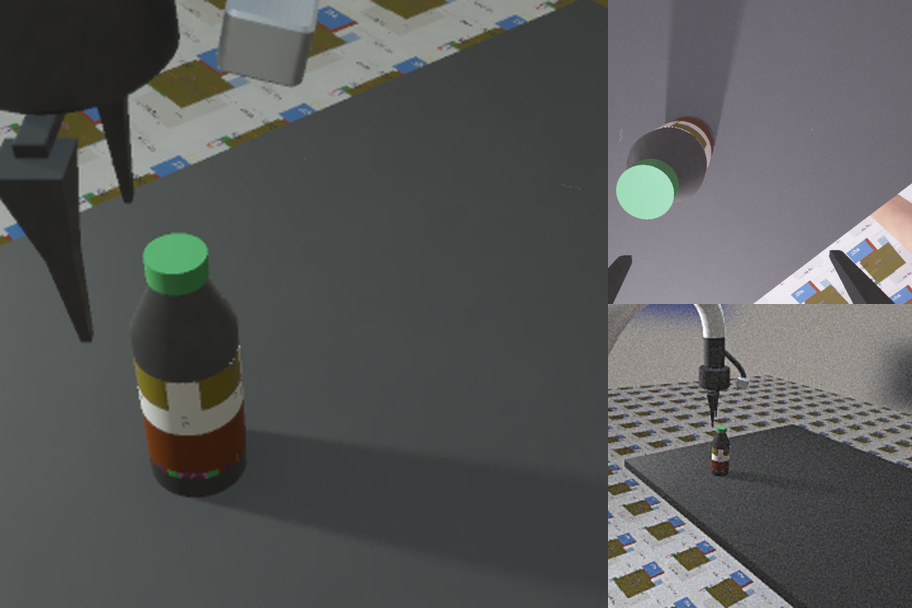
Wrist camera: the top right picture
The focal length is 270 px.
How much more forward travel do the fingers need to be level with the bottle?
Approx. 3.8 cm
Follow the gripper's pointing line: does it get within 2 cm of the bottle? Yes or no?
No
